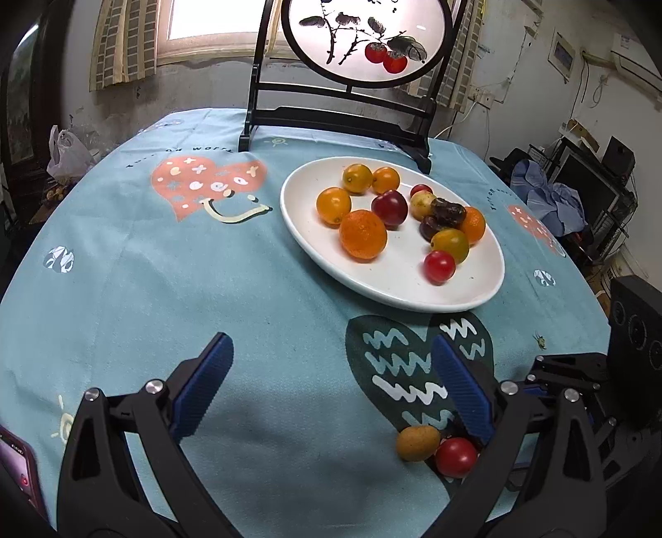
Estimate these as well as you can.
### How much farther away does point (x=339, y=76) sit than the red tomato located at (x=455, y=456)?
Roughly 262 mm.

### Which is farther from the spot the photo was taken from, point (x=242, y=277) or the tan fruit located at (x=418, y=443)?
That would be point (x=242, y=277).

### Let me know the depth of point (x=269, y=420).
That's 129 mm.

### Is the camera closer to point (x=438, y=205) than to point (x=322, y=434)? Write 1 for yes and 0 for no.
0

